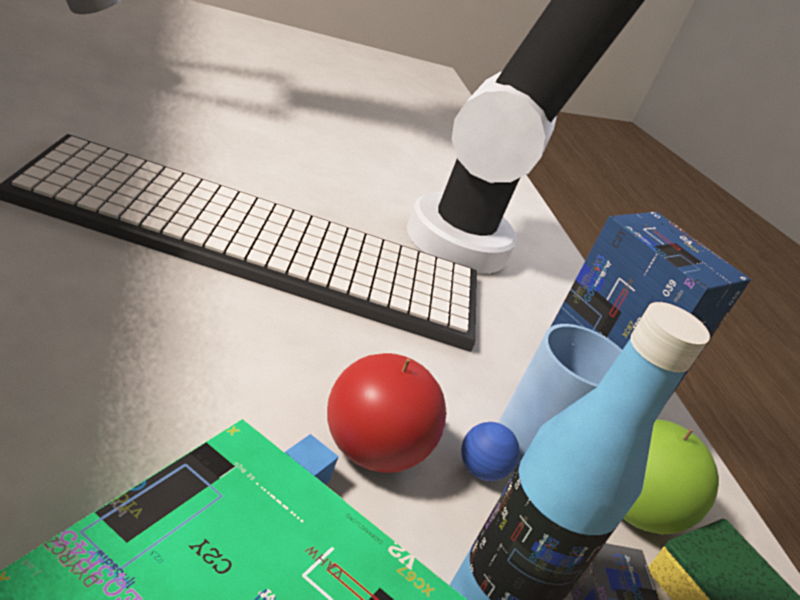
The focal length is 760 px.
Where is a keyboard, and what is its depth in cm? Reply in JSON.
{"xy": [249, 238], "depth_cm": 69.5}
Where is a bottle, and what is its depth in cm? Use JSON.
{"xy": [581, 470], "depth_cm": 37.1}
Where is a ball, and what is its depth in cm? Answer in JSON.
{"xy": [490, 451], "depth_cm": 53.6}
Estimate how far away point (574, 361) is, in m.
0.598
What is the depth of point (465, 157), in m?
0.747
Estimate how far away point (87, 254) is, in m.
0.630
